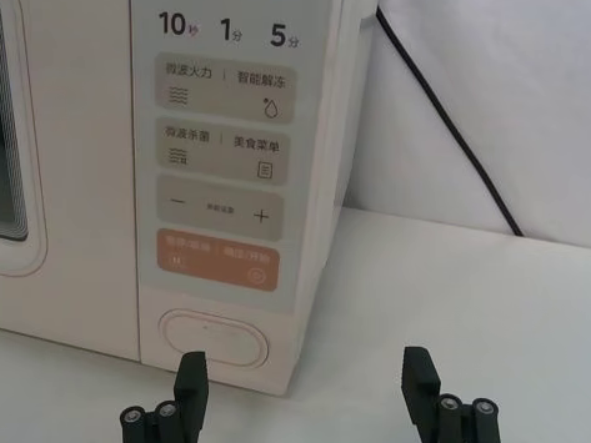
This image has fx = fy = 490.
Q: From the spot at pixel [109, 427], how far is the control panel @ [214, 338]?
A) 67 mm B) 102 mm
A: A
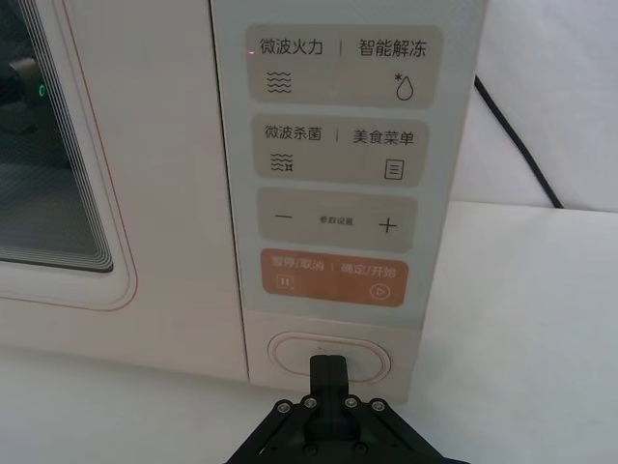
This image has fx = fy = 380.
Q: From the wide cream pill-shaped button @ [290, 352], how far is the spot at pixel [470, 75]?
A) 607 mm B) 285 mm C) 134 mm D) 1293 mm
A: C
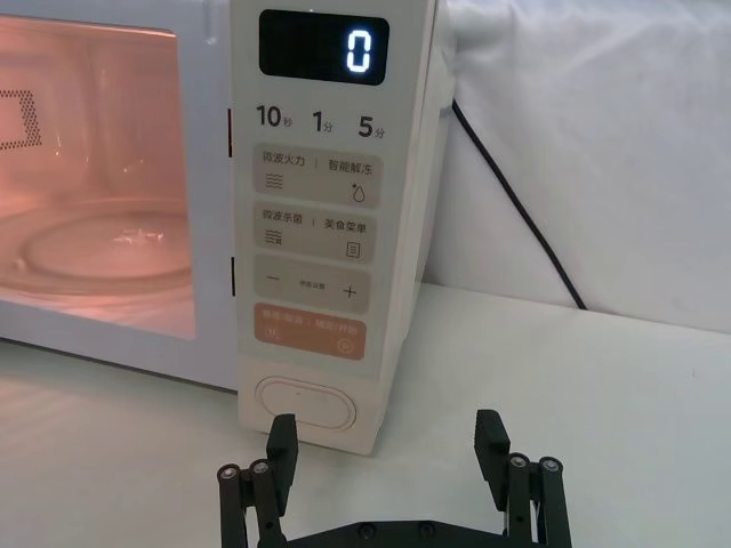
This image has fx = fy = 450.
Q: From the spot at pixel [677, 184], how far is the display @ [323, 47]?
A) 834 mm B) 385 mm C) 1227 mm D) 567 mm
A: B
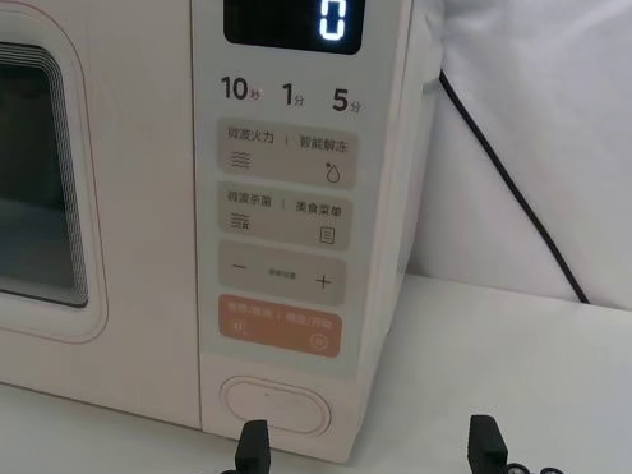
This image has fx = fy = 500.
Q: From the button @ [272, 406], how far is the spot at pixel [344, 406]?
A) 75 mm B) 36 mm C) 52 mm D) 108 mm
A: B
